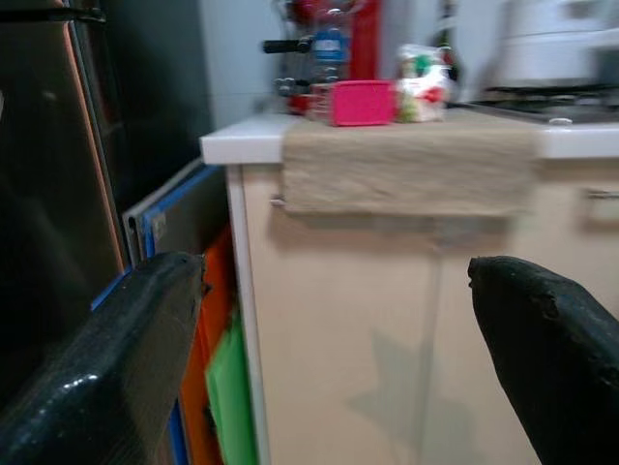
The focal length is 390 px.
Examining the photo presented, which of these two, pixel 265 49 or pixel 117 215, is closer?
pixel 117 215

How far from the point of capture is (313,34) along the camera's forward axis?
655 millimetres

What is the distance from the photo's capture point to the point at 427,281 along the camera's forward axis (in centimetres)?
56.1

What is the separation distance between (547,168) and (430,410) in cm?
42.7

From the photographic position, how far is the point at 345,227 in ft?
1.756

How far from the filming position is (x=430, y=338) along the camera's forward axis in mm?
599

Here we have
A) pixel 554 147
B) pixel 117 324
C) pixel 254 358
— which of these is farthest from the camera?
pixel 254 358

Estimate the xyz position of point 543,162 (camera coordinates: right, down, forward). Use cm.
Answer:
(28.1, -7.9, 47.0)

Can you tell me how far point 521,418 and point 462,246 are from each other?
1.562 feet

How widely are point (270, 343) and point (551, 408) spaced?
23.70 inches

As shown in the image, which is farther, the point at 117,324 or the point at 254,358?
the point at 254,358

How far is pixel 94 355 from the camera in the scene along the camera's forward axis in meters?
0.059

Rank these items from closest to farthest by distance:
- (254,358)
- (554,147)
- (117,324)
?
(117,324)
(554,147)
(254,358)

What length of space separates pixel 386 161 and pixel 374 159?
0.015 m

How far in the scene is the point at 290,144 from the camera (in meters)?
0.496

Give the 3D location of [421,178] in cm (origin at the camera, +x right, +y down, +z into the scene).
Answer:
(13.9, -6.2, 49.0)

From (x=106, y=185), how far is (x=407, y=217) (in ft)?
1.310

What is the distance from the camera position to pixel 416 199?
501 millimetres

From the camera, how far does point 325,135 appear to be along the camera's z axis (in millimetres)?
492

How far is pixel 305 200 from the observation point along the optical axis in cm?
52.1

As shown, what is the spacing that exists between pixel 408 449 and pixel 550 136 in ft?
1.850

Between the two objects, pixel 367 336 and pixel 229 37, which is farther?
pixel 229 37

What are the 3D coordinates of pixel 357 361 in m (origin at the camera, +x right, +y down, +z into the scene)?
(0.077, 0.216, 0.635)
